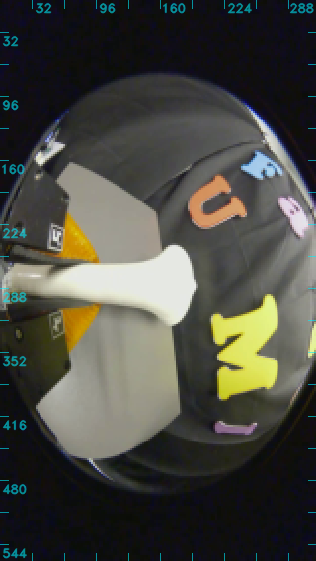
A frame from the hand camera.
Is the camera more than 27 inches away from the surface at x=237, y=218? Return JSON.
{"answer": false}
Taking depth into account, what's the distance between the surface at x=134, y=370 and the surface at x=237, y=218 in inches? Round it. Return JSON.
{"answer_in": 23}
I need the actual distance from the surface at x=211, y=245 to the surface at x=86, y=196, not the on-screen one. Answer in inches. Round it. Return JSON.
{"answer_in": 19}
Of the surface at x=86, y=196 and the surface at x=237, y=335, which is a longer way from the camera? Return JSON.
{"answer": "surface at x=237, y=335"}
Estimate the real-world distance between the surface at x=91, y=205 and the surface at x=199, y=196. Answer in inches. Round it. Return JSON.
{"answer_in": 21}
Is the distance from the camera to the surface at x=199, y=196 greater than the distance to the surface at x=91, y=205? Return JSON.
{"answer": true}
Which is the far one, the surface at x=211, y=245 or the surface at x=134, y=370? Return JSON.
{"answer": "surface at x=211, y=245"}
